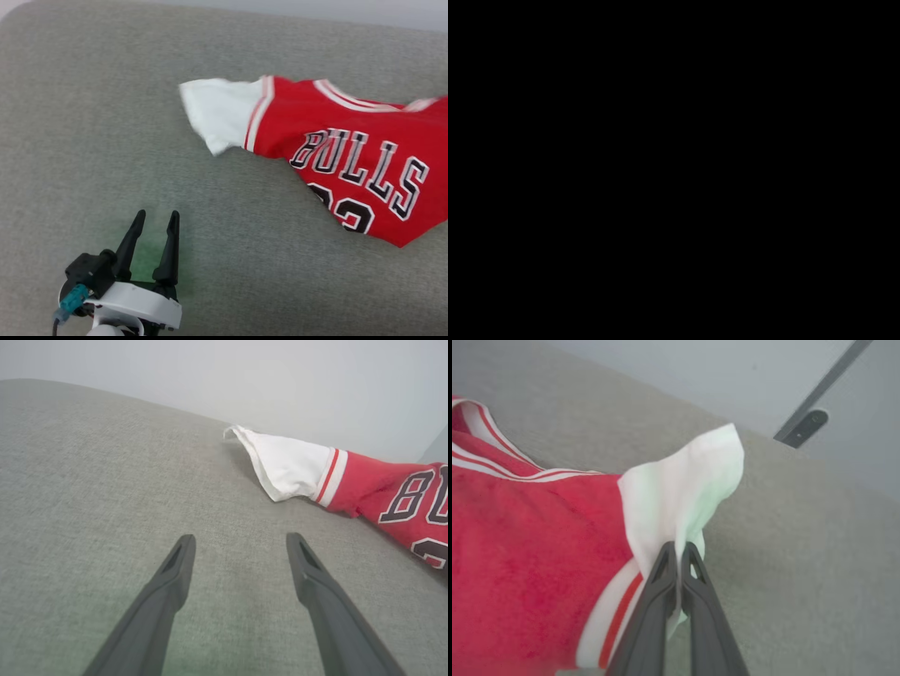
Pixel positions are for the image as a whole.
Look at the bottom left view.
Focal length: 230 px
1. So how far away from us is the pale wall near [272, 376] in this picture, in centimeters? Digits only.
49.6
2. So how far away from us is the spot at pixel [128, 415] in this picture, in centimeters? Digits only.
30.0
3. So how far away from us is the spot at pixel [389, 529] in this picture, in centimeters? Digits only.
21.0
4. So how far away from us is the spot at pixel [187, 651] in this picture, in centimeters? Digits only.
12.7
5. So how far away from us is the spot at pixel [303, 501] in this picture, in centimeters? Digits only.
22.7
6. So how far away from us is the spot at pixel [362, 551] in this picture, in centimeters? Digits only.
19.6
